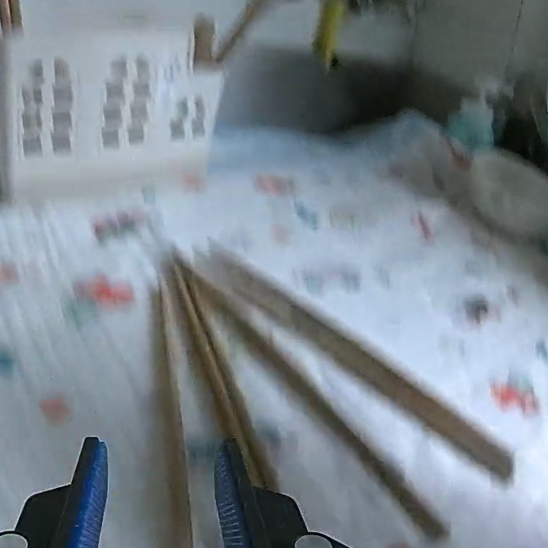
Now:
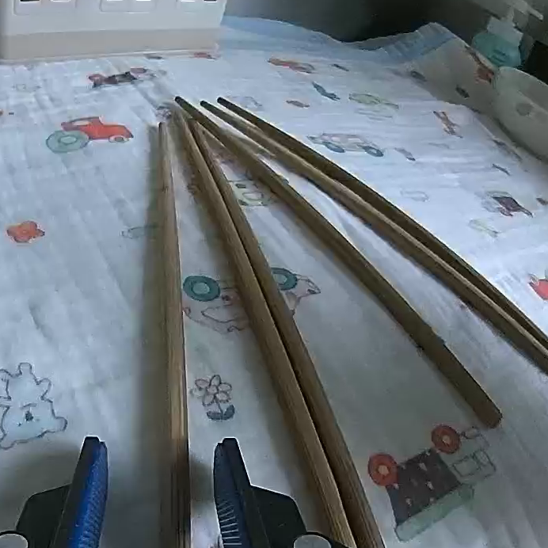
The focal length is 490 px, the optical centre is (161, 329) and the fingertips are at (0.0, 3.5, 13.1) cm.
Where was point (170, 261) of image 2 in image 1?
[175, 430]
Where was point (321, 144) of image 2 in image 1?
[302, 280]
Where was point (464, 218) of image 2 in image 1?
[433, 337]
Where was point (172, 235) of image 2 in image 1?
[174, 402]
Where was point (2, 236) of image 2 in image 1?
[36, 413]
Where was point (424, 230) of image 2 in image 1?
[393, 361]
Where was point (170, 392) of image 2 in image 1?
[181, 546]
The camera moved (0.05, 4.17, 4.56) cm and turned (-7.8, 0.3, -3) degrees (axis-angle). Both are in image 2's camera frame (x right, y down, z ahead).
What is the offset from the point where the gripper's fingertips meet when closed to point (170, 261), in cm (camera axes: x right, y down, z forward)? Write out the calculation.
In image 1: (175, 430)
Lens distortion: small
Corrected for the turn = (175, 430) rotated by (7.8, -0.3, 3) degrees = (169, 362)
Shift in y = 362 − 261 = 101 px
Pixels from centre = 362 − 329 = 33 px
Depth = (focal length × move down − pixels from centre × move ahead) / shift = (490 × 4.17 − 33 × 4.56) / 101 = (2043.3 − 150.48) / 101 = 1892.82 / 101 = 18.7 cm
Right of the camera = (x − centre x) × depth / focal length = (170 − 161) × 18.7 / 490 = 0.3 cm
Down from the camera = (y − centre y) × depth / focal length = (261 − 329) × 18.7 / 490 = -2.6 cm
Offset = (right, down, depth) − fingertips = (0.3, -2.6, 18.7) − (0.0, 3.5, 13.1) = (0.3, -6.1, 5.6) cm
Between the fingers? no
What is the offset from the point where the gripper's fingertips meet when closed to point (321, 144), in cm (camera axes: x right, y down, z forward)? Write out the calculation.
In image 1: (302, 280)
Lens distortion: too large to triangulate
Depth by eye ≈ 26.8 cm
Right of the camera ≈ 9.6 cm
Down from the camera ≈ -11.1 cm
Offset = (right, down, depth) − fingertips = (9.6, -11.1, 26.8) − (0.0, 3.5, 13.1) = (9.6, -14.6, 13.7) cm
Between the fingers? no
